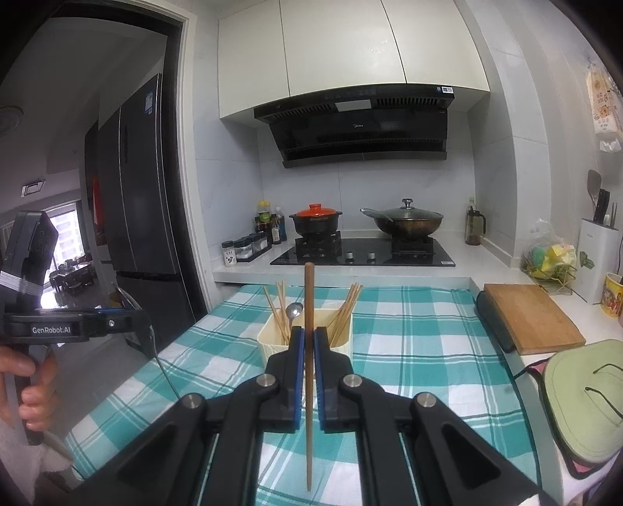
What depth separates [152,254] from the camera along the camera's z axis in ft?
3.409

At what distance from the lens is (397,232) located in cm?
90.9

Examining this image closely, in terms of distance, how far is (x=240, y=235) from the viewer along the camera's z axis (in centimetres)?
118.7

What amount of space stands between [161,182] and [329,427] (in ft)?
3.663

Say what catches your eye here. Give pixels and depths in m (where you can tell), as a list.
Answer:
- dark fridge (144,218): 0.981 m
- wooden cutting board (534,315)

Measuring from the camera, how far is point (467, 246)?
96.2cm

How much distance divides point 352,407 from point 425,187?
129.5cm

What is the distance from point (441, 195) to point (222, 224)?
1.124 m

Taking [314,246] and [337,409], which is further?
[314,246]

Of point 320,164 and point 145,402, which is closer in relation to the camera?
point 145,402

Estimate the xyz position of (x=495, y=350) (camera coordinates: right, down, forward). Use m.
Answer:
(0.437, 0.188, 0.402)

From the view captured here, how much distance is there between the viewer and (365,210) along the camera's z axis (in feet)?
2.381

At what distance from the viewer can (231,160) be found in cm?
108.1

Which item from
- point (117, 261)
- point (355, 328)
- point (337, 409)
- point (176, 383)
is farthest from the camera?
point (117, 261)

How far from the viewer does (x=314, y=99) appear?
2.643ft

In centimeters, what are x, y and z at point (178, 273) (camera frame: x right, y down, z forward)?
(-60.1, 2.1, 100.2)

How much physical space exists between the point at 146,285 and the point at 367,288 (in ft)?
3.807

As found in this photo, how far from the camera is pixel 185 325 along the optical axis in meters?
1.102
